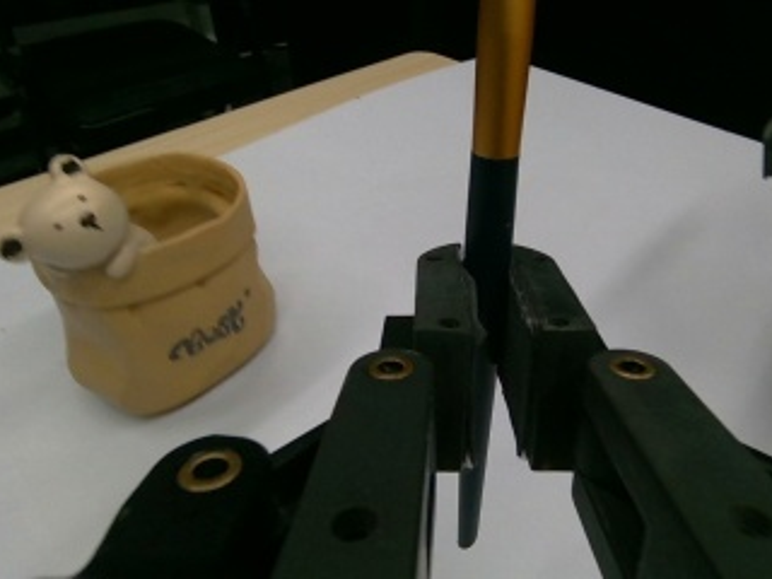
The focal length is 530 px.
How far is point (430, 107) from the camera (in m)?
0.446
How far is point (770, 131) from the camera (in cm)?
19.9
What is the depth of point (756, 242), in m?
0.333
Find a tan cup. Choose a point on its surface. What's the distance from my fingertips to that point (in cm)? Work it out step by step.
Where the fingertips would meet: pixel (493, 299), depth: about 11.2 cm
Tan cup: pixel (167, 326), depth: about 19.0 cm
Forward = object depth - fingertip depth = 19.0 - 11.2 = 7.8 cm
Right of the fingertips: about -11.1 cm
Down from the fingertips: about 1.2 cm
Straight-line distance = sqrt(forward^2 + right^2 + down^2) = sqrt(7.8^2 + (-11.1)^2 + 1.2^2) = 13.6 cm
